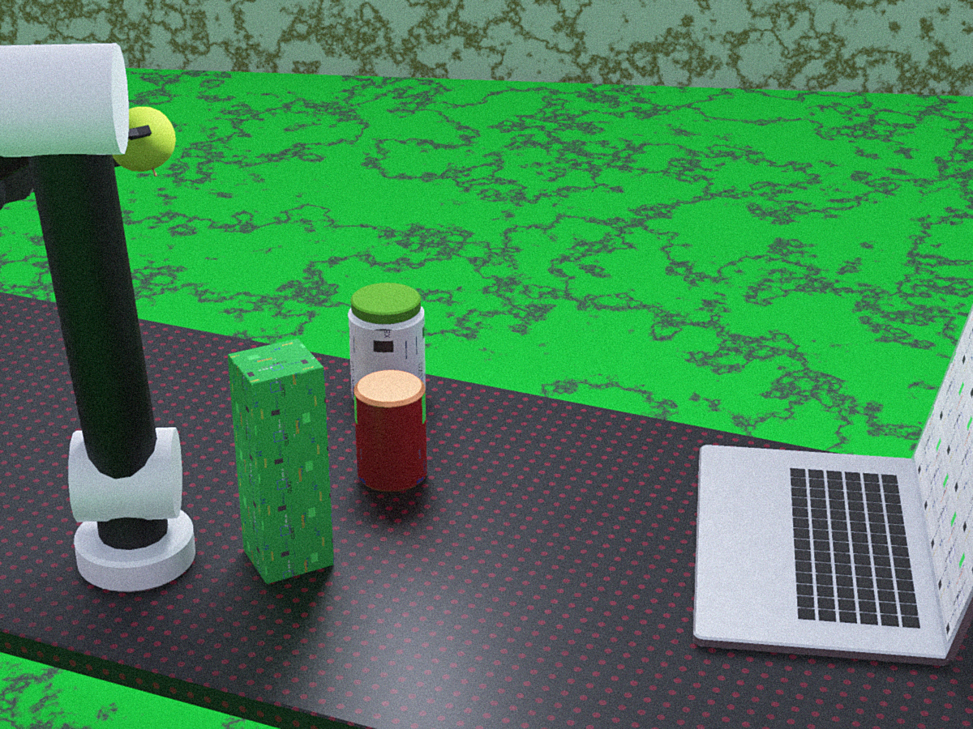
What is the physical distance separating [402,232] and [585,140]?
0.765 meters

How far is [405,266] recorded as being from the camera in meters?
3.861

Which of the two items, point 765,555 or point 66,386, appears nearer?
point 765,555

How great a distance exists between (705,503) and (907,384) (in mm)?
1763

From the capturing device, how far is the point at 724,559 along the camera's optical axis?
1.649 meters

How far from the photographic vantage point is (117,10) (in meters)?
4.996

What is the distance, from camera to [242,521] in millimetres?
1660

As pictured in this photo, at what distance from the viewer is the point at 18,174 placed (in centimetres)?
166.5

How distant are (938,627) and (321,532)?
586 mm

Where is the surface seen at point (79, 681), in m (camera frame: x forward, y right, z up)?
(2.572, -0.618, -0.483)

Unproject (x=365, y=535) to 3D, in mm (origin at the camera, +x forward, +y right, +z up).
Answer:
(1707, -122, -172)

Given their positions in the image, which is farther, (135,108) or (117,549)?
(135,108)

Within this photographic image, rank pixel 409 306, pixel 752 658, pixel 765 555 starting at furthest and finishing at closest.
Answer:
pixel 409 306 → pixel 765 555 → pixel 752 658

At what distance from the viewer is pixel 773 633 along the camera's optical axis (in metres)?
1.547

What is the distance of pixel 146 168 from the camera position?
1.768m

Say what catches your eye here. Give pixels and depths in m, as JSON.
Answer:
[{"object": "laptop", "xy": [843, 543], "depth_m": 1.672}, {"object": "box", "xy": [282, 458], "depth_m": 1.577}]

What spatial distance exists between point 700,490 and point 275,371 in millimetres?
482

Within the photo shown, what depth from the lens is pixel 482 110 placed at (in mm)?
4760
